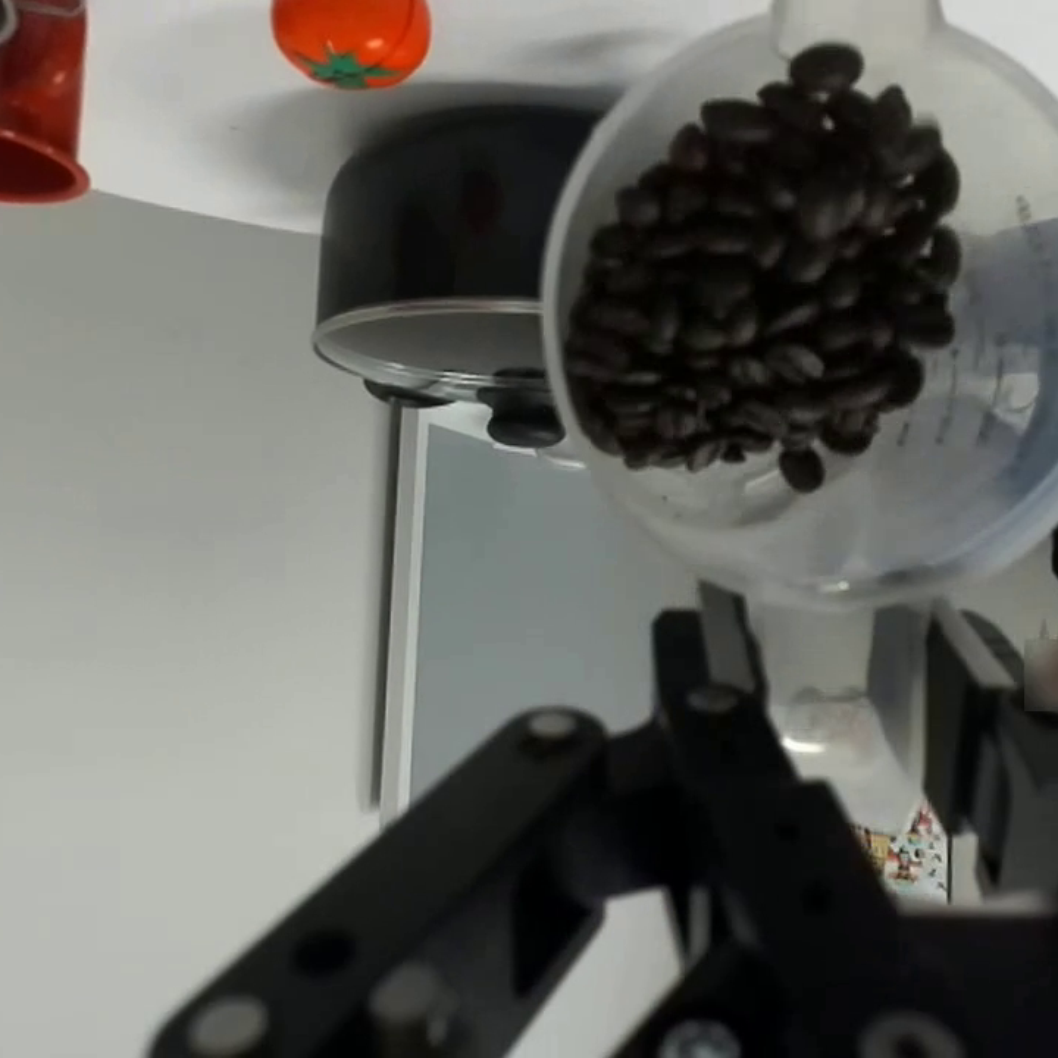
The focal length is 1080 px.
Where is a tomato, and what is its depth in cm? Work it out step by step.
Pixel: (375, 49)
Edges: (278, 44), (428, 44)
Size in pixels = 428 - 278 = 150 px
Physical size ~ 5.6 cm
Depth = focal length * physical size / size in pixels = 1080 * 5.6 / 150 = 40.3 cm
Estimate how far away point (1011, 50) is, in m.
0.453
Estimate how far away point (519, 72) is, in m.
0.491
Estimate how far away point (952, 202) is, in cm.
15.9
